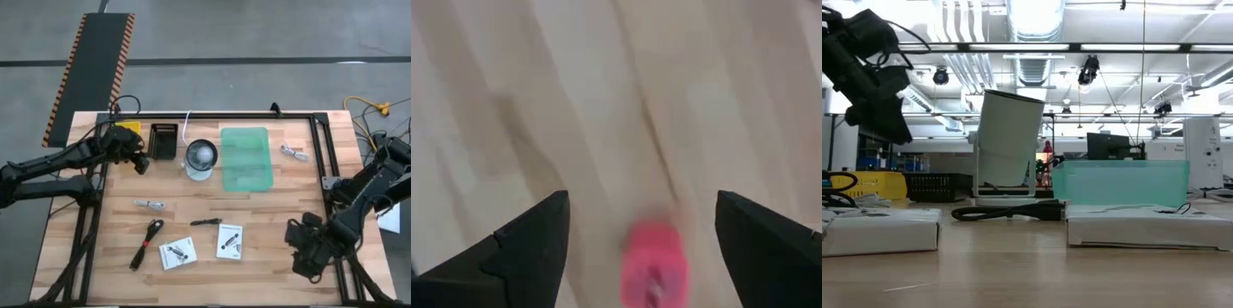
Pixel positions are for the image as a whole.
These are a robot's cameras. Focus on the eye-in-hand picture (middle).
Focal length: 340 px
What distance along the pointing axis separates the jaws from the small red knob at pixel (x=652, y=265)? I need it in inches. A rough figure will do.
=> 2 inches.
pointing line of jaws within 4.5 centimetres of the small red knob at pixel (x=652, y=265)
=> No.
